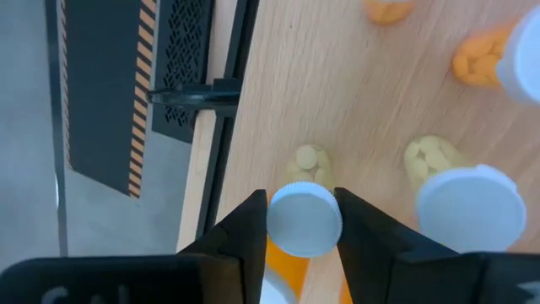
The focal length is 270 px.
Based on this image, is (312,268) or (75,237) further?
(75,237)

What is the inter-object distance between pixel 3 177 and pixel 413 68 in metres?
2.573

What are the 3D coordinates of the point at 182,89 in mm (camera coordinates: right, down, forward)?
(-61, -44, 183)

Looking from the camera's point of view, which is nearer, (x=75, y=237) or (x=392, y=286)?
(x=392, y=286)

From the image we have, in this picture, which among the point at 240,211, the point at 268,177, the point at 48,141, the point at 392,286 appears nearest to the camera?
the point at 392,286

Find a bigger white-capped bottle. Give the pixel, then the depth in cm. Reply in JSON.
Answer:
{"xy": [468, 209], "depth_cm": 7.6}

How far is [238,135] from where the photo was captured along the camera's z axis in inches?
6.43

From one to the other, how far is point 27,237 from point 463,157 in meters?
2.659

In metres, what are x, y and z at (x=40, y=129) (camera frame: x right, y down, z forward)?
(-1.387, -0.149, 1.610)

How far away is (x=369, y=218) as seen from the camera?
7.7 cm

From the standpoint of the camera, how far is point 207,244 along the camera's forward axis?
6.4 centimetres

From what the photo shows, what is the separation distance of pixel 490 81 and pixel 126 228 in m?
1.770

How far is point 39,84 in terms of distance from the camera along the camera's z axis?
1.497m

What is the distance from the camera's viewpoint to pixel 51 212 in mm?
1805

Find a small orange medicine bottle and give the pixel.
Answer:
(288, 265)

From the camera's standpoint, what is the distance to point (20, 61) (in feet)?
4.867

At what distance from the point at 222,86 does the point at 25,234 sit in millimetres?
2551

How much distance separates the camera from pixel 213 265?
0.149 ft

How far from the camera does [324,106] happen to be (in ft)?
0.472
